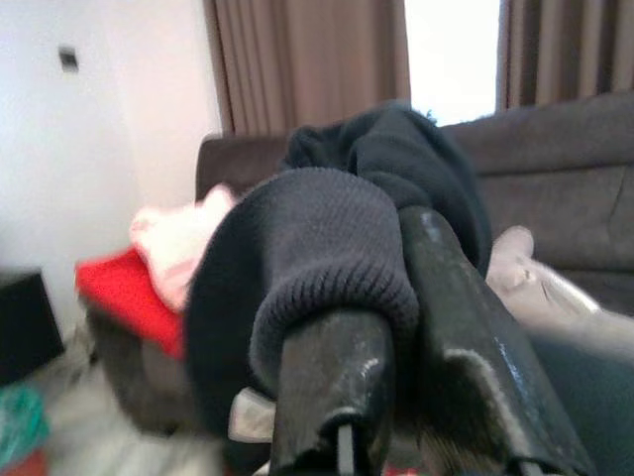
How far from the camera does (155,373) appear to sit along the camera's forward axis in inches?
34.58

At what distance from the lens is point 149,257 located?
892 mm

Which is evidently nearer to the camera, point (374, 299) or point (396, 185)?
point (374, 299)

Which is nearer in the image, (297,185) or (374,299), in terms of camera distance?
(374,299)

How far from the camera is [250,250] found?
0.264 feet

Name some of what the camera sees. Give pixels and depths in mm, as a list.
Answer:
- dark cloth (317, 238): 66 mm

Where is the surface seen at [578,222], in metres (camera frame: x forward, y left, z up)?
(0.956, -0.624, 0.026)

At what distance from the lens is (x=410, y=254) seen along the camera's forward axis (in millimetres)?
72

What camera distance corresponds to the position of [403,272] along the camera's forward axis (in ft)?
0.205

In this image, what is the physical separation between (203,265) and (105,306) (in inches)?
36.17

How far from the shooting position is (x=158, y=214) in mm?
956

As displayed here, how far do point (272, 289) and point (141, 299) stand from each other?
90.3cm

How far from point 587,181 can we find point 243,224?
3.635 feet

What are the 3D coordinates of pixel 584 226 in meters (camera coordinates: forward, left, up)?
(0.952, -0.638, 0.016)

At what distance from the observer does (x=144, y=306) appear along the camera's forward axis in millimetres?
859

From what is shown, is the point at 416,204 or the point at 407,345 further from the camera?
the point at 416,204

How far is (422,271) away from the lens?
0.067 meters

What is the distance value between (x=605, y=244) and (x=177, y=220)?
1.015 m
